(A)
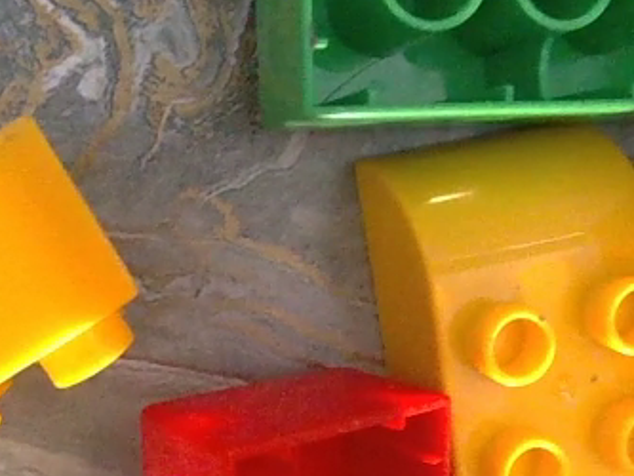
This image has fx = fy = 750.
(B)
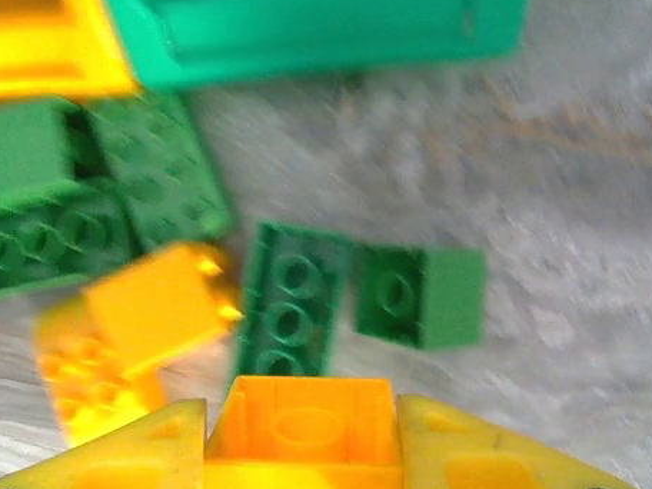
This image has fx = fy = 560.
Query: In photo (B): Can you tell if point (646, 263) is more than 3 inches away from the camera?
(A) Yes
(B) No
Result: A
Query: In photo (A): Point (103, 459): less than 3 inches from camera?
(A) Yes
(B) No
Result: B
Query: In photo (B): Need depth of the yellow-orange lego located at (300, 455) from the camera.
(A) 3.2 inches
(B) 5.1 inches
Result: A
